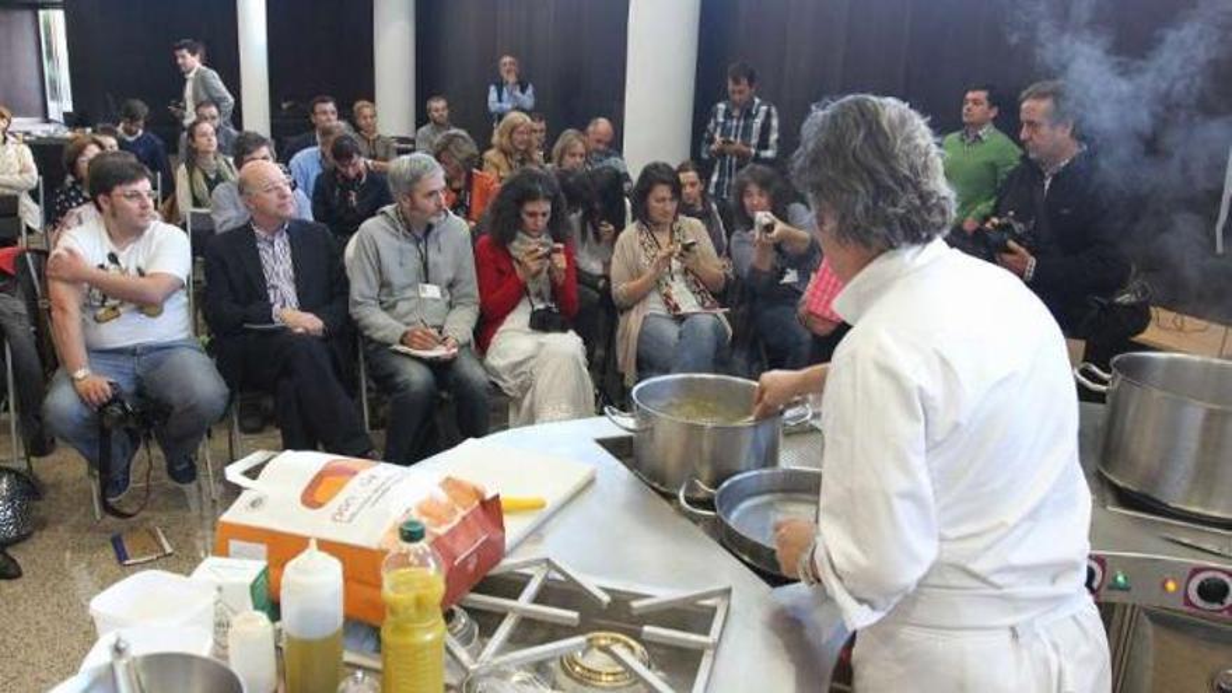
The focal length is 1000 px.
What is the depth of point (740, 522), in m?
1.671
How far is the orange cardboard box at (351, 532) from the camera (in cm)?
127.2
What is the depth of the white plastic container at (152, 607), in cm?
116.5
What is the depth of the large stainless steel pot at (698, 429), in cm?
169.7
